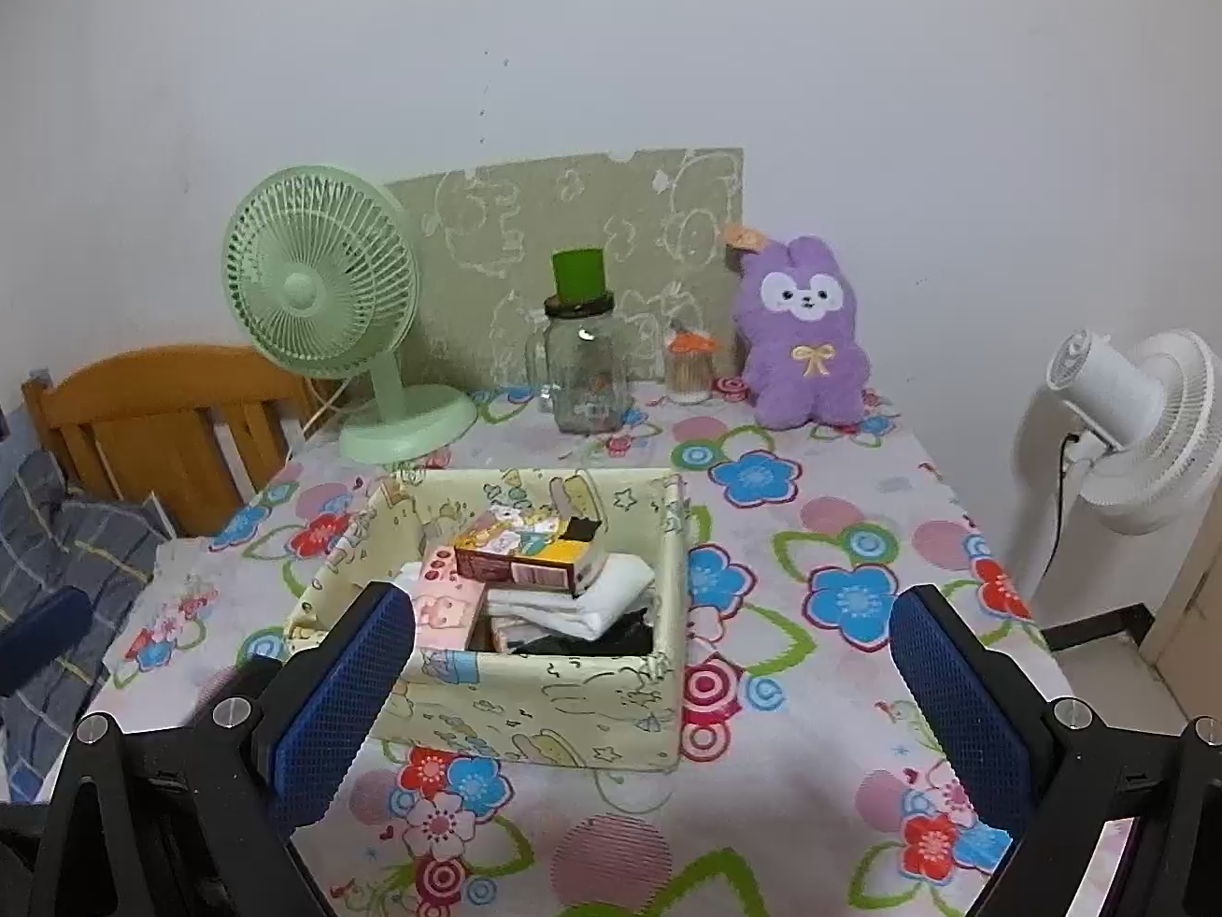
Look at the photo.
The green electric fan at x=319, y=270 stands 295 mm high.
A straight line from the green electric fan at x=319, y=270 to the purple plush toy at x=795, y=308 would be 459 mm long.
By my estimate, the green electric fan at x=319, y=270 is 431 mm from the camera.
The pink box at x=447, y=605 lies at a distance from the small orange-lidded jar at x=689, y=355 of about 404 mm.
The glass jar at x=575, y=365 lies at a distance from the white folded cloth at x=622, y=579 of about 304 mm.
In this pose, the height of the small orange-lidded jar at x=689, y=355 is 78 mm.
